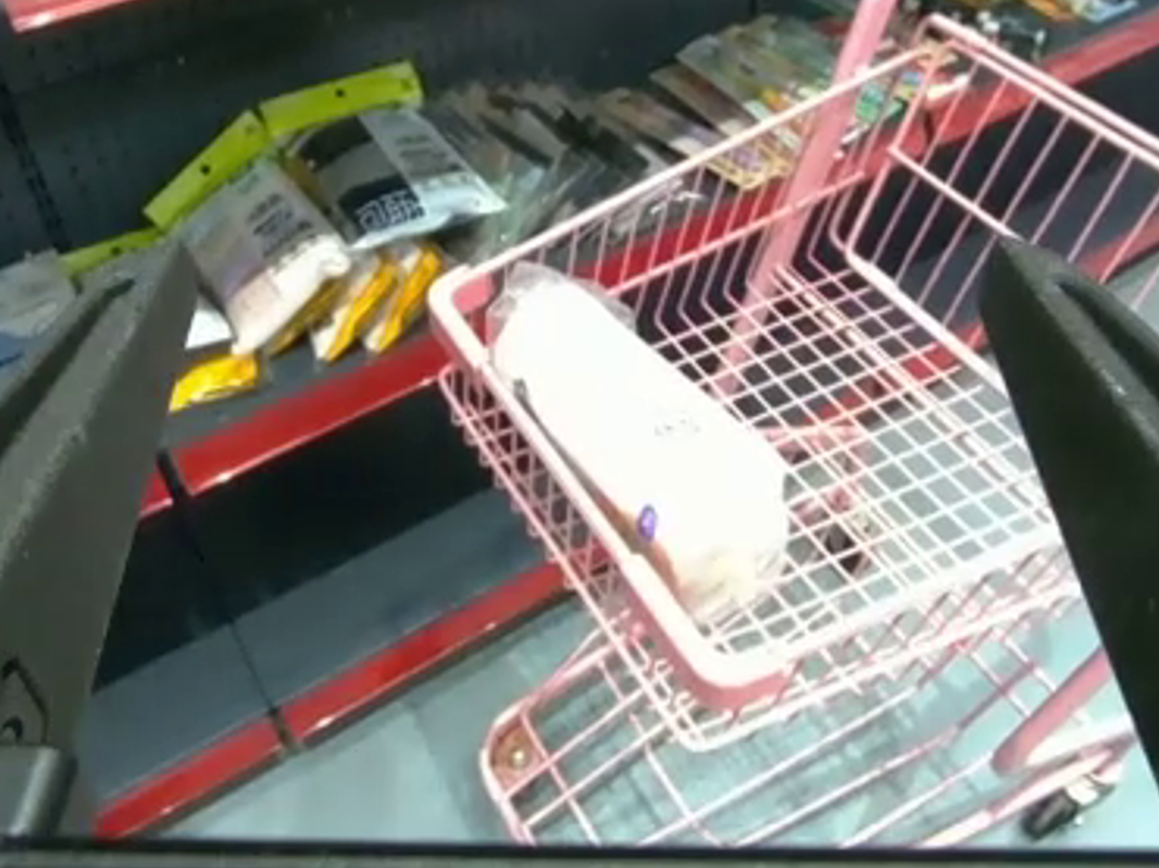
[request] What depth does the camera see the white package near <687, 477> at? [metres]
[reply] 0.499 metres
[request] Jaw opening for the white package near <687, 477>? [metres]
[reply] 0.075 metres
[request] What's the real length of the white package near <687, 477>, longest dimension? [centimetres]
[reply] 22.8 centimetres
